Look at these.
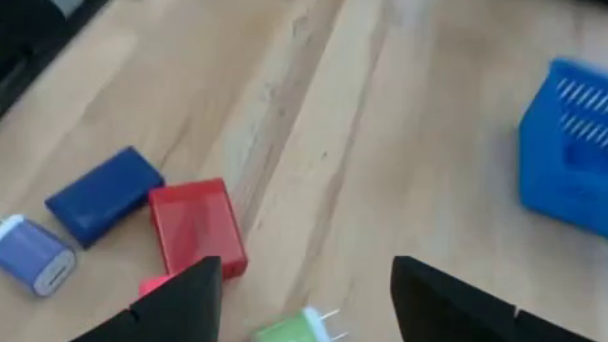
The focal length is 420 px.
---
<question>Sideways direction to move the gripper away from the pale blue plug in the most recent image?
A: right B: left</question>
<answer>A</answer>
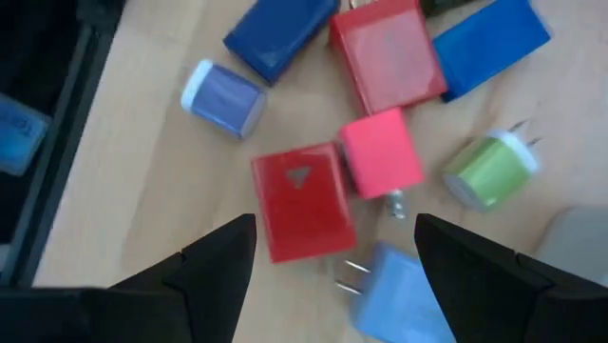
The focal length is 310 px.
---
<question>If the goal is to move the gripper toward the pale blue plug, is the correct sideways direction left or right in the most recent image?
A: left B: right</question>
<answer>B</answer>
